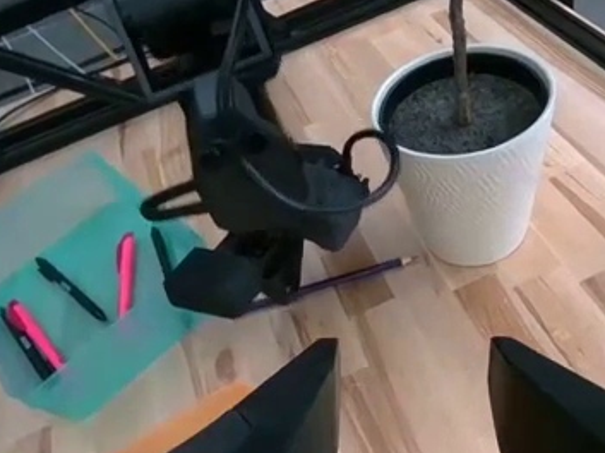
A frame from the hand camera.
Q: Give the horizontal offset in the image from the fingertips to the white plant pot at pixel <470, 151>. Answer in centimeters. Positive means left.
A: -6.1
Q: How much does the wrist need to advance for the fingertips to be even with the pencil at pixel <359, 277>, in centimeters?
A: 36.4
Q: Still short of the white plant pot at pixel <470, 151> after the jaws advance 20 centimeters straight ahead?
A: yes
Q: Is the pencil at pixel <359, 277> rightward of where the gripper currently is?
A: no
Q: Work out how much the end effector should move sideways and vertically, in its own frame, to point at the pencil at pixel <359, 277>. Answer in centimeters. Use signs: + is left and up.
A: (1.9, -12.8)
